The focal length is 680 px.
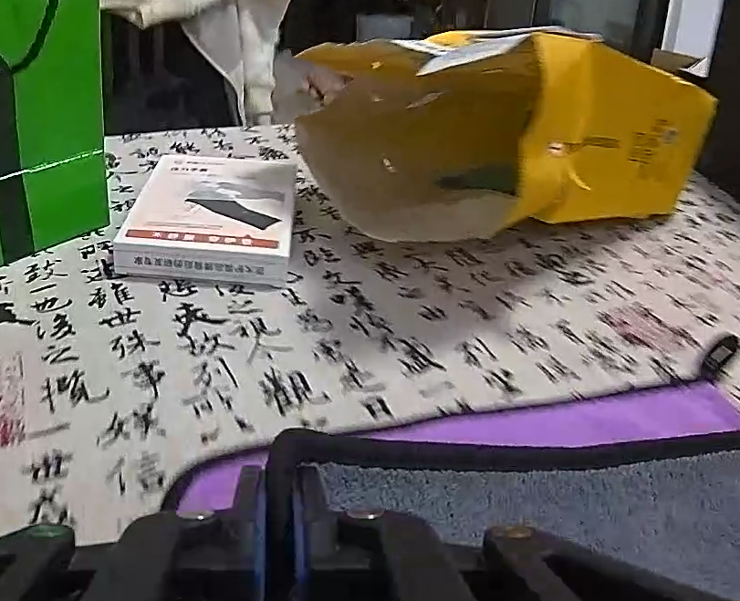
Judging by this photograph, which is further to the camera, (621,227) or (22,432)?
(621,227)

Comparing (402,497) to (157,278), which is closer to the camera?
(402,497)

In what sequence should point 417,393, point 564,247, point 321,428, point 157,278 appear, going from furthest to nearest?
point 564,247, point 157,278, point 417,393, point 321,428

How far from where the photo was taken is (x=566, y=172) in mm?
334

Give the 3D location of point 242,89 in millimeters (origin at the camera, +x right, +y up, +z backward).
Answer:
(-237, 405, -1243)

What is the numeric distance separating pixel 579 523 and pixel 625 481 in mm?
35

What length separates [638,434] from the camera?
0.954 feet

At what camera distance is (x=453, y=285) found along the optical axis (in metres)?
0.391

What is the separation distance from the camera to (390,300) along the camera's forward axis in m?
0.368

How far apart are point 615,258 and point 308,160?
0.220 m

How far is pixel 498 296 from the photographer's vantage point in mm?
388

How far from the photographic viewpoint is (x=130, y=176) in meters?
0.468

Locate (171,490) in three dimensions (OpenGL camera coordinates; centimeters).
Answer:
(-7.1, -6.9, -23.3)

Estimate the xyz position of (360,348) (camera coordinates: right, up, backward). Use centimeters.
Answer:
(-0.4, -2.3, -32.7)

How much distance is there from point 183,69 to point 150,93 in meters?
0.083

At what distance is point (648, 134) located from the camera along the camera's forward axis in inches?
17.42

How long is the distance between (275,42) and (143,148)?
2.758ft

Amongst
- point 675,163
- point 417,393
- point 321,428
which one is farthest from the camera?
point 675,163

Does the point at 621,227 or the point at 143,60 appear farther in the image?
the point at 143,60

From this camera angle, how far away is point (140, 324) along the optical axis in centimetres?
31.9

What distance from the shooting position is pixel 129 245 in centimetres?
34.5

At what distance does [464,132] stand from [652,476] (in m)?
0.185

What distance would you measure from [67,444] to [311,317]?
0.465ft
